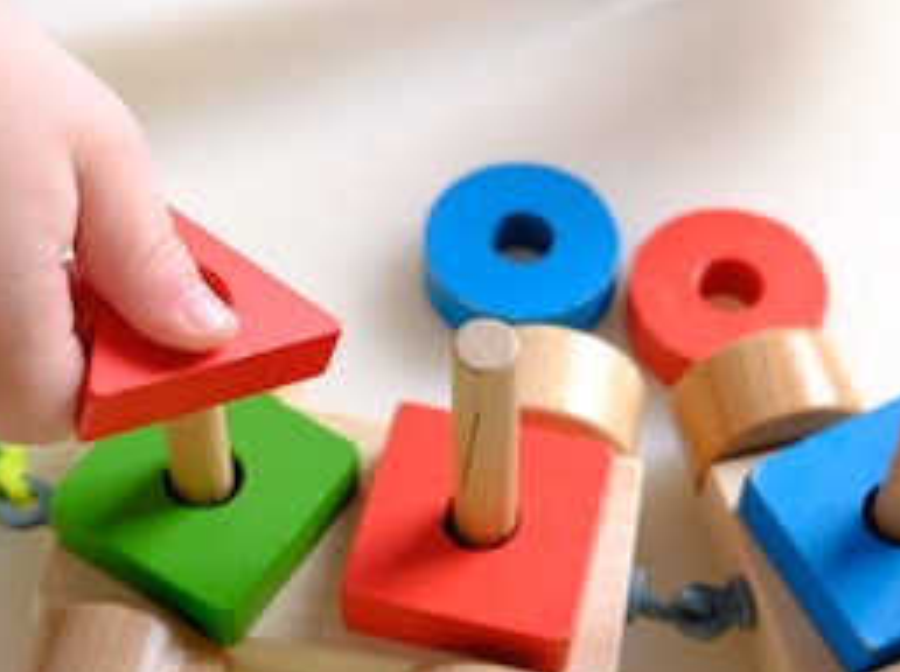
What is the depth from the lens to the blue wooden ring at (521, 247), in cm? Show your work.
Edge pixels: (422, 246), (620, 246)
Actual size across the view ≈ 5.2 cm
Size in pixels = 620 − 422 = 198 px
Focal length ≈ 1980 px
Depth = focal length × actual size / size in pixels = 1980 × 5.2 / 198 = 52.0 cm
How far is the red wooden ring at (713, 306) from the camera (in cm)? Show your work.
Edge pixels: (626, 337), (821, 262)
Actual size across the view ≈ 5.4 cm
Size in pixels = √((821 − 626)² + (337 − 262)²) = 209 px
Depth = focal length × actual size / size in pixels = 1980 × 5.4 / 209 = 51.2 cm
